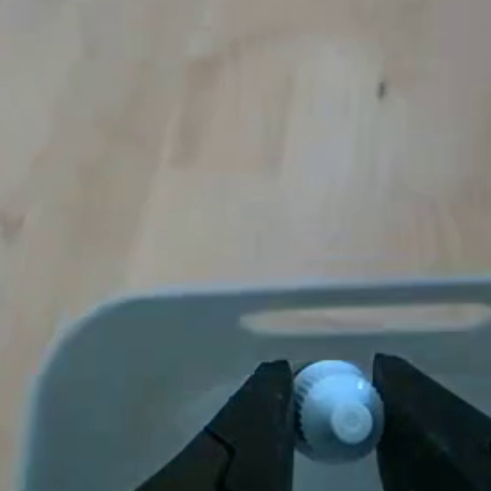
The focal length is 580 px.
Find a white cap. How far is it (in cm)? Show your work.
Location: (337, 400)
Edges: (338, 361), (338, 461)
Span in the image = 461 - 361 = 100 px
True span: about 1.6 cm
Distance from the camera = focal length * true span / span in the image = 580 * 1.6 / 100 = 9.3 cm
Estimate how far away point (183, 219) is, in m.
0.209
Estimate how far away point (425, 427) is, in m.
0.077
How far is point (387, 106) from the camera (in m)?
0.212
